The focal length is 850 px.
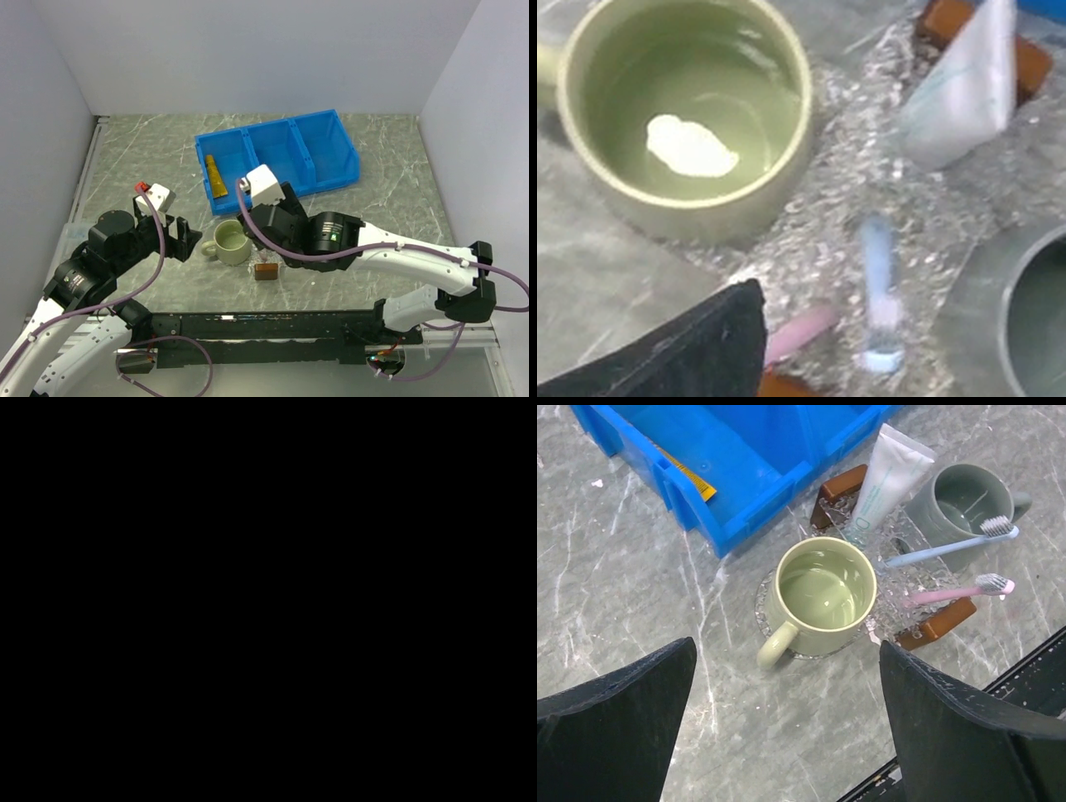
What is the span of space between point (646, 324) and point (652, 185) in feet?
0.209

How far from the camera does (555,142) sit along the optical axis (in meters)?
0.418

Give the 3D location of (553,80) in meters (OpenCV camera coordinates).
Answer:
(-0.089, -0.044, 0.338)

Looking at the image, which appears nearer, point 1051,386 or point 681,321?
point 681,321

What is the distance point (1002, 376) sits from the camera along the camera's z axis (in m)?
0.325

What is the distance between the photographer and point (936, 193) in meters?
0.357

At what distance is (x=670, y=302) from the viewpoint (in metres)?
0.410

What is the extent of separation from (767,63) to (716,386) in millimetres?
296

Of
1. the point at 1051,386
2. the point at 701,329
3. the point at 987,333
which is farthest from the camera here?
the point at 1051,386

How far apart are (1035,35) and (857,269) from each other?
0.577 feet

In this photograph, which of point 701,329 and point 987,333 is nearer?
point 701,329

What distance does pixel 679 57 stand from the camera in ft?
1.321

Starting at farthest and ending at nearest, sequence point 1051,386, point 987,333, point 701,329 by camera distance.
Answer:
point 1051,386
point 987,333
point 701,329

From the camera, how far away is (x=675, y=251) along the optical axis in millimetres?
412

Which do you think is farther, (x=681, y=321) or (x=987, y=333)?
(x=987, y=333)

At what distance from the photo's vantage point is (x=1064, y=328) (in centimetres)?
40.6

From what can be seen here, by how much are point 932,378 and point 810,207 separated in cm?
11.8

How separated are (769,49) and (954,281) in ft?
0.431

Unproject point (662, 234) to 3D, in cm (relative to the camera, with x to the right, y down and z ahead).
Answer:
(-5.9, 1.6, 39.6)

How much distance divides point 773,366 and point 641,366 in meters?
0.237

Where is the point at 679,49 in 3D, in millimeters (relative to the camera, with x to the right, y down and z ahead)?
(-52, -67, 398)

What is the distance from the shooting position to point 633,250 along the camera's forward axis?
0.412 metres

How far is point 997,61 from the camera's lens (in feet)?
0.850
